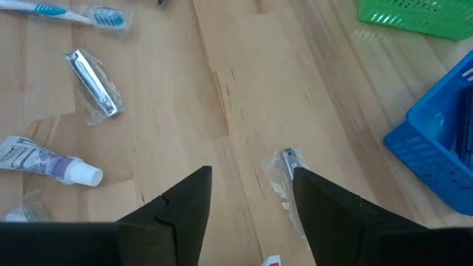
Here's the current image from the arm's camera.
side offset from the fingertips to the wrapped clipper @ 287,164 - 3.6 cm to the right
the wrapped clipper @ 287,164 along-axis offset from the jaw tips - 9.7 cm
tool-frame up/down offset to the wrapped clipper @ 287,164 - 4.5 cm down
